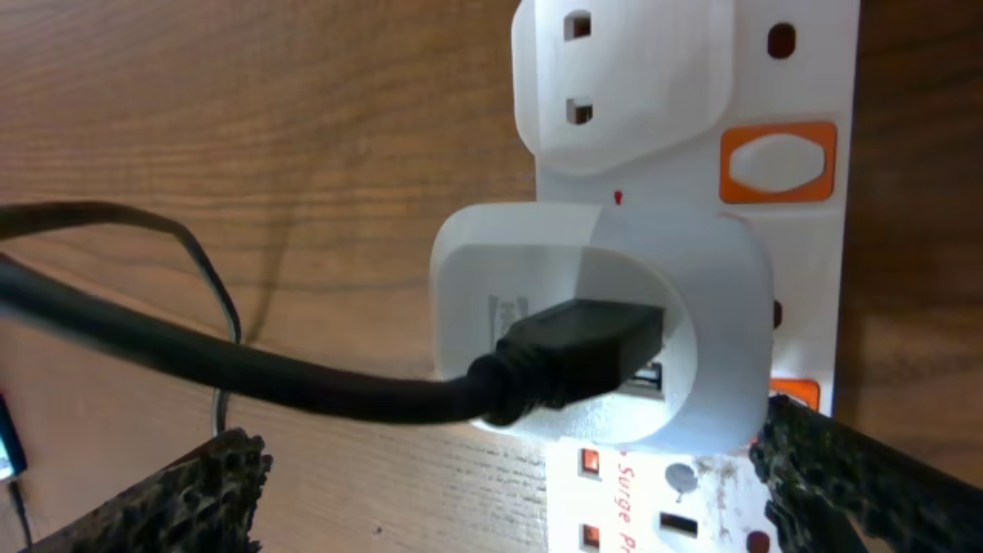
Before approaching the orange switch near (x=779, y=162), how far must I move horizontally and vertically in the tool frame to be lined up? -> Right 5.9 cm, up 5.0 cm
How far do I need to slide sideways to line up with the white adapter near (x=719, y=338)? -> Right 3.8 cm
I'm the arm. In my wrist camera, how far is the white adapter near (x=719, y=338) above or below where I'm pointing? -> Up 2.8 cm
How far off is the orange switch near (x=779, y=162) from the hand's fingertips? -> About 8.2 cm
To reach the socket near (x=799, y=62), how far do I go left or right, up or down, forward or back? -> Right 6.1 cm, up 6.9 cm, forward 3.3 cm
